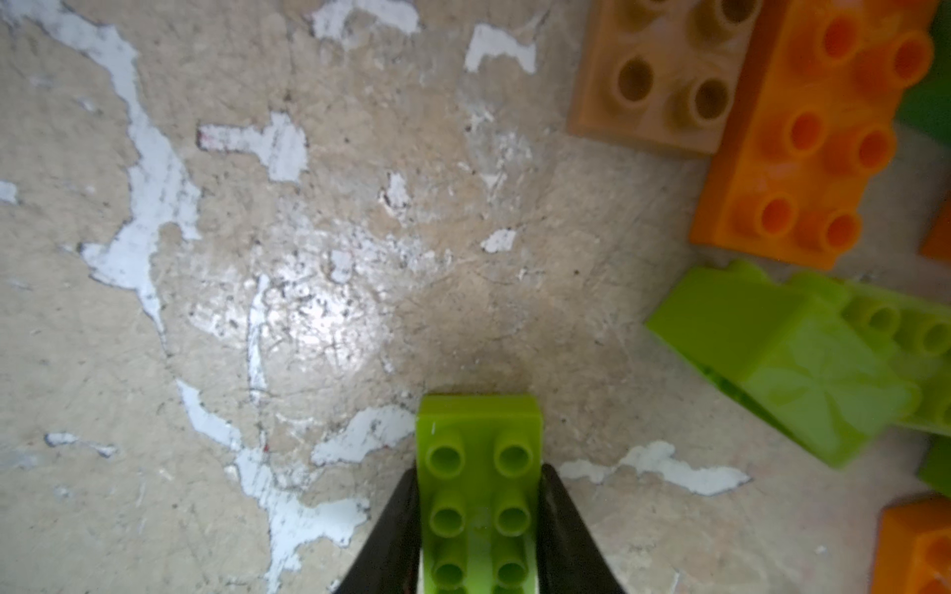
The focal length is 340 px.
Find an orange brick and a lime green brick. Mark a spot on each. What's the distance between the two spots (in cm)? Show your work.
Orange brick: at (837, 56), depth ≈ 6.8 cm
Lime green brick: at (477, 434), depth ≈ 8.2 cm
Difference in the image plane ≈ 10.6 cm
Depth difference = 8.2 - 6.8 = 1.4 cm
Distance = √(difference in the image plane² + depth difference²) = √(10.6² + 1.4²) = 10.7 cm
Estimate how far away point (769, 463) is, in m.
0.103
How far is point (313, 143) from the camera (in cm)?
7.6
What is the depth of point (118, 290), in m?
0.081
